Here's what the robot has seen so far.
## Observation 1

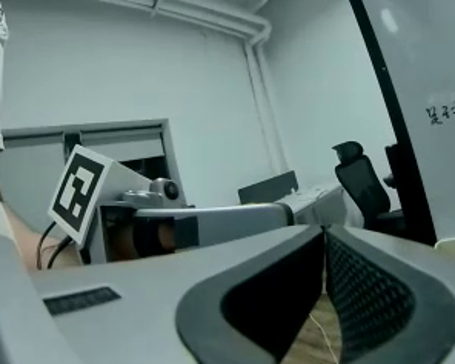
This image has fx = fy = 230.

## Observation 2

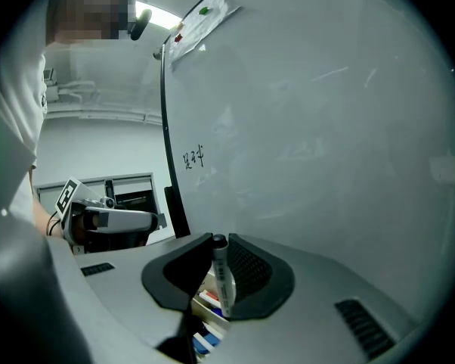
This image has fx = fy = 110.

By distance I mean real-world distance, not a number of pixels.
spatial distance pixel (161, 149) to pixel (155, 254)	262 centimeters
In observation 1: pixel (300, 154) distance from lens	275 centimeters
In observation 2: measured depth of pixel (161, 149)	218 centimeters
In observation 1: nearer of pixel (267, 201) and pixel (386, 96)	Pixel (386, 96)
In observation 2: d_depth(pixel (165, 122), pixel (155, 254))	15 centimeters
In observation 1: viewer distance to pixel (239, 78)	270 centimeters
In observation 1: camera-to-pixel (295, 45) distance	238 centimeters
